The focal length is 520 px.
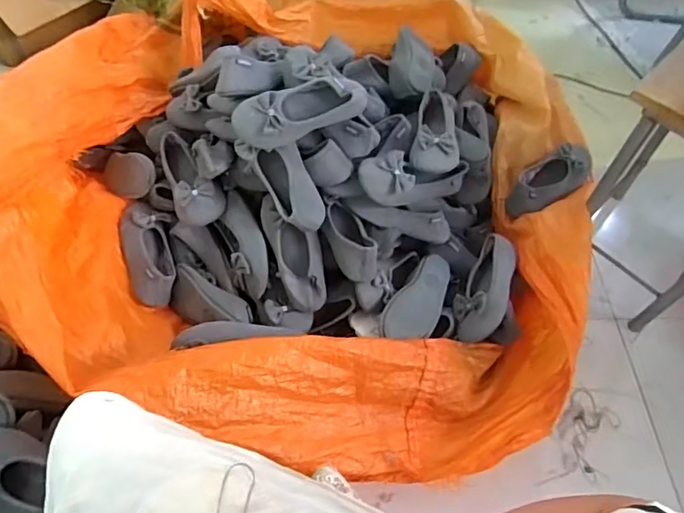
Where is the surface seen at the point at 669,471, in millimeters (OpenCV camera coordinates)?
(613, 403, 973)

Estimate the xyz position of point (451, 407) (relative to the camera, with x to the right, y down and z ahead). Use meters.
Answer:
(0.194, 0.267, 0.928)

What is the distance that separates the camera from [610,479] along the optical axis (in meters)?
0.954

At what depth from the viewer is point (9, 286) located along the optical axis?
0.782 m

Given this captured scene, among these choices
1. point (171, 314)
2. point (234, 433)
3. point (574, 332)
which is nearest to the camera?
point (234, 433)

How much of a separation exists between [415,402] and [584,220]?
1.612ft

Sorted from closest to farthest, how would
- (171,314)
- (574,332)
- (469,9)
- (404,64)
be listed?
(574,332) → (171,314) → (404,64) → (469,9)

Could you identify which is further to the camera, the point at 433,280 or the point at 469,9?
the point at 469,9

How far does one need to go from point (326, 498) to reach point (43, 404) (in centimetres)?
55.6

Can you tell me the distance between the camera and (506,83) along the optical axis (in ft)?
4.094

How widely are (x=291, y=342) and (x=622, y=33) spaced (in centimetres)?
180.0

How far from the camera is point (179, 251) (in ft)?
3.570

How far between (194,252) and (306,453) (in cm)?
47.2

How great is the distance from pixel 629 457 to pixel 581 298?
31.8 cm

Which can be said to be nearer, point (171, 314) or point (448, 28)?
point (171, 314)

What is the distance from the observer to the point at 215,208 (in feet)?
3.339

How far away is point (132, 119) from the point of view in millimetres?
1194

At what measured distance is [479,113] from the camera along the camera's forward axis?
1.177 metres

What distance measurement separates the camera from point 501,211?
3.767 ft

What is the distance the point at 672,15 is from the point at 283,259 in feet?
6.377

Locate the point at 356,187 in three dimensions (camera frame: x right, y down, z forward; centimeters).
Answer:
(2.7, -12.9, 97.5)

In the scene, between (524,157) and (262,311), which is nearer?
(262,311)

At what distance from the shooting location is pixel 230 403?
2.638 ft
